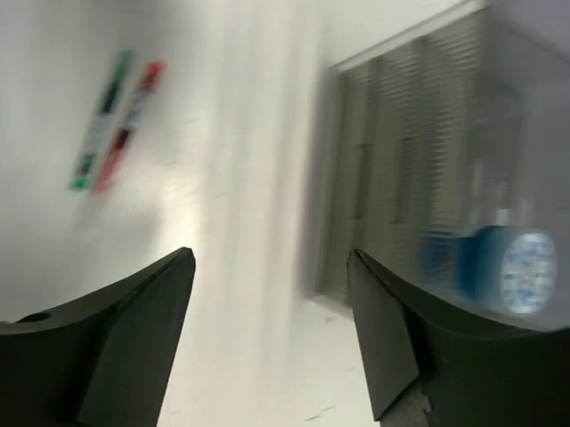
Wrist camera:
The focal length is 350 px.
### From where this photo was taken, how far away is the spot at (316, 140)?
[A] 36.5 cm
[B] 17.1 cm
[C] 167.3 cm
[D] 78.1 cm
A

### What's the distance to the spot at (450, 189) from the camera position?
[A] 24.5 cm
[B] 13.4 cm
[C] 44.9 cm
A

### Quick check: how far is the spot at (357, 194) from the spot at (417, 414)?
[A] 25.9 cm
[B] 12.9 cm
A

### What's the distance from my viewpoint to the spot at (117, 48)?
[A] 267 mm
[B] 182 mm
A

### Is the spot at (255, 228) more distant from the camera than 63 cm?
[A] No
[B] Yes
A

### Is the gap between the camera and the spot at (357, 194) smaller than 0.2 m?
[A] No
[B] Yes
A

